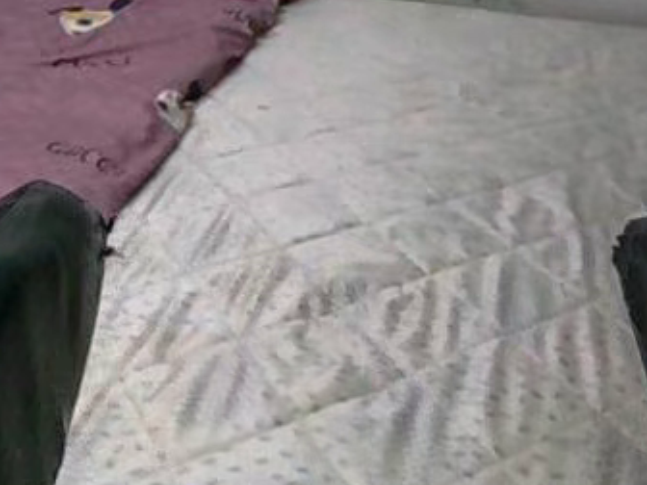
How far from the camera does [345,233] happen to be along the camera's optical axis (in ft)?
2.477

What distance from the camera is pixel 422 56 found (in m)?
1.144

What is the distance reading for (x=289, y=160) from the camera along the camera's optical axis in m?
0.868

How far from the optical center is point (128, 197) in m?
0.784

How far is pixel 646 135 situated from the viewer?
0.958 m

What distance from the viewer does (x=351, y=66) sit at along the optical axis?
1.096 meters

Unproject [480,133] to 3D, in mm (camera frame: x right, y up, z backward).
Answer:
(186, 130, -943)

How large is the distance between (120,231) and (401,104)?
0.424 m

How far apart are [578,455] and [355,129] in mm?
497

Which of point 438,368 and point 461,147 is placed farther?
point 461,147

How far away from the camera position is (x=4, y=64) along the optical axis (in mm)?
997

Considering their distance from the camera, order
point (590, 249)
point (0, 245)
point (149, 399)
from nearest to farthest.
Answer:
point (0, 245), point (149, 399), point (590, 249)

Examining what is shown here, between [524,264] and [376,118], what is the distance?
0.317 m

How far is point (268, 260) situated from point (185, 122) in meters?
0.285

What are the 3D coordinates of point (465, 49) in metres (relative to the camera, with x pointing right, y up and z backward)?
(0.211, 0.290, -1.173)

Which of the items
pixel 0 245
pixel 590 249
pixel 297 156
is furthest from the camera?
pixel 297 156

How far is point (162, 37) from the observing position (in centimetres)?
106.3

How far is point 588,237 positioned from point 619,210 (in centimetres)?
6.9

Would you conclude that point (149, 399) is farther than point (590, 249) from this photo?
No

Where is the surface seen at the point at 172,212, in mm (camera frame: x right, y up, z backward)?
(-150, 29, -773)

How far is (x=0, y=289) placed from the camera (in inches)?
2.79

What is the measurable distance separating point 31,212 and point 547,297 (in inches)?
25.42
